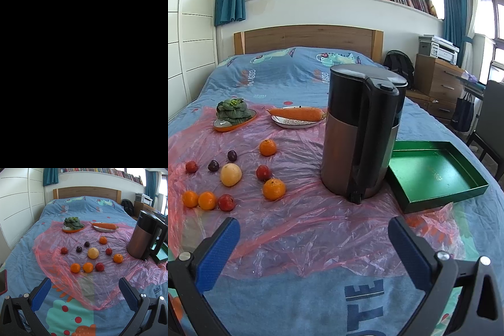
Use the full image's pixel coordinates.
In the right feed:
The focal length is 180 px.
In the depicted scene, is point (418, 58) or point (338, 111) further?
point (418, 58)

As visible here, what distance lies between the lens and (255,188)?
0.33m

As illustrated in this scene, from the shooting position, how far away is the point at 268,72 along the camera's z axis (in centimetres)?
103.3

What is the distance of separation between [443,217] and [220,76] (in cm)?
148.7

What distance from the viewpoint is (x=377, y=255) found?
0.25 metres

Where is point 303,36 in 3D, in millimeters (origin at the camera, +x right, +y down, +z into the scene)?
(-268, -1296, 1368)

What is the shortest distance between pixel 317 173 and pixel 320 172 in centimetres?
1.1

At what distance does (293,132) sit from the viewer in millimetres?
505

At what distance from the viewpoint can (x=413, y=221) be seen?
0.974ft

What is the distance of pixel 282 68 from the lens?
1.04 metres

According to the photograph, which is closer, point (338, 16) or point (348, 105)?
point (348, 105)

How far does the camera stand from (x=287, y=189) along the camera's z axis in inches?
13.35

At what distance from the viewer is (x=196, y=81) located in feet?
3.60

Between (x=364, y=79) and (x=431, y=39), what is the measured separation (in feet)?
6.05

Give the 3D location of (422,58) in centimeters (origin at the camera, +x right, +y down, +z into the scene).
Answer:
(98.0, -117.2, 148.3)

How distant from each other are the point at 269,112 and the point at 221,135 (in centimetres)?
18.6

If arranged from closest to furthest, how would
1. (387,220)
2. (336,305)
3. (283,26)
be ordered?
(336,305) < (387,220) < (283,26)
